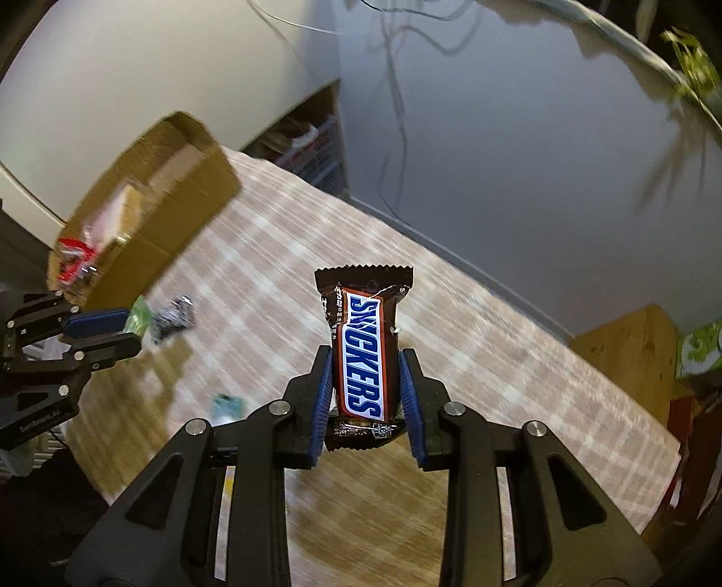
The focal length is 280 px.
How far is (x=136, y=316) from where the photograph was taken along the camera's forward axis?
13.9 centimetres

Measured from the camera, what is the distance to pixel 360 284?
0.389 feet

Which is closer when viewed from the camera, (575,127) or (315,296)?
(315,296)

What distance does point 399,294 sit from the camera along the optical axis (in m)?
0.117

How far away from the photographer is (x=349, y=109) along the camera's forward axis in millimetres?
619

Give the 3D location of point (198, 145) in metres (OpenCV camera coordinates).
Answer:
(-0.207, -0.177, 0.272)

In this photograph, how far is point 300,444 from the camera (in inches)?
2.58

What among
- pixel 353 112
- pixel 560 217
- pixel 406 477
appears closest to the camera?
pixel 406 477

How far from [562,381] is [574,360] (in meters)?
0.021

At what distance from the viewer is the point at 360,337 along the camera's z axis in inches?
4.29

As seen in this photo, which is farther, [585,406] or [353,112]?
[353,112]

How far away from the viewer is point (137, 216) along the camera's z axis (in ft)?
0.664

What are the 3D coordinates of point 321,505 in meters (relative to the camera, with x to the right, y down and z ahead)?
(-0.028, 0.152, 0.147)

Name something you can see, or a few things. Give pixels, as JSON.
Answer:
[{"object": "wooden block", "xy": [631, 352]}]

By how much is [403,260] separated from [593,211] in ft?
1.615

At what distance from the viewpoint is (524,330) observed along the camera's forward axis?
0.181 m

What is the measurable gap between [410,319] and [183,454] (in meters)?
0.163

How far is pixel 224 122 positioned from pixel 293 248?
0.362 m
